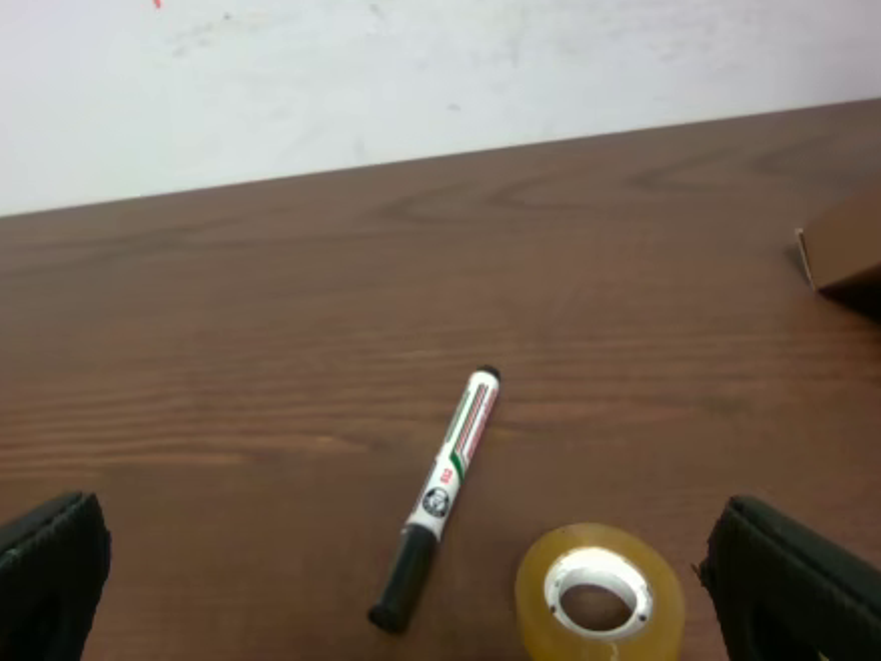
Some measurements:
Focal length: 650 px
From the fingertips, the distance to the black-capped white marker comes to 17 cm.
Relative to the end effector, the tape roll falls on the right.
In the gripper frame, the vertical correction needed to align with the tape roll is 11 cm down.
Moving straight along its axis, the tool tip reaches the level of the tape roll after 10 cm.
